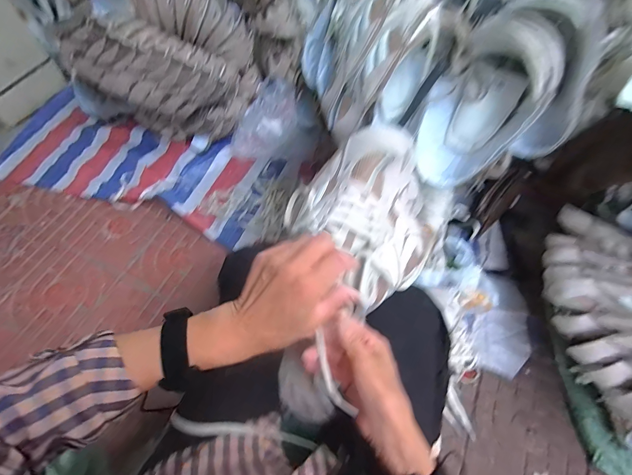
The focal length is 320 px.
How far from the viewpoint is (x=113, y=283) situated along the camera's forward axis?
0.91 meters

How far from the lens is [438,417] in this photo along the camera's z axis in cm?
60.2

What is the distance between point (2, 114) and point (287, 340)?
1.46 m

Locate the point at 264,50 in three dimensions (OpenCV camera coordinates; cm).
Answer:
(-17.8, -64.1, 108.7)

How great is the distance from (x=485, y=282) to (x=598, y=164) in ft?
1.24

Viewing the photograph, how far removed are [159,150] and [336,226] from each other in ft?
3.25

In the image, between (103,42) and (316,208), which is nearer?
(316,208)

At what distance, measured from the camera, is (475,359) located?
0.83 meters

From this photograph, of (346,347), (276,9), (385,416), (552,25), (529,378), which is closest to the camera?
(385,416)

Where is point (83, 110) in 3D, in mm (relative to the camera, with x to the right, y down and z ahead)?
(-847, -463, 1128)

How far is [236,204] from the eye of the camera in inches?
40.44

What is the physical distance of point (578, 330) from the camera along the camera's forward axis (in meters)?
0.70

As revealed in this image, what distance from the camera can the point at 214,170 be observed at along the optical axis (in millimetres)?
1091

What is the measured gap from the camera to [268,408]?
16.62 inches

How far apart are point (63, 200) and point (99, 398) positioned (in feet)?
3.47

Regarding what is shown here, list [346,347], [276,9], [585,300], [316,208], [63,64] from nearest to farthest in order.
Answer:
[346,347]
[316,208]
[585,300]
[276,9]
[63,64]

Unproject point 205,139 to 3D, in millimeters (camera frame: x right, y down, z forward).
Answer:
(-387, -343, 1103)

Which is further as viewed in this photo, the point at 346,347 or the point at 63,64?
the point at 63,64

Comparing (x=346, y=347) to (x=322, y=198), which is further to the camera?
(x=322, y=198)

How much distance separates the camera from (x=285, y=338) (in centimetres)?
28.1

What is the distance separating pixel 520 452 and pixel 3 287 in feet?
4.59

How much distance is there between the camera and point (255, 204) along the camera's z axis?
1039 millimetres

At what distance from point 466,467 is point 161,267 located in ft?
3.01
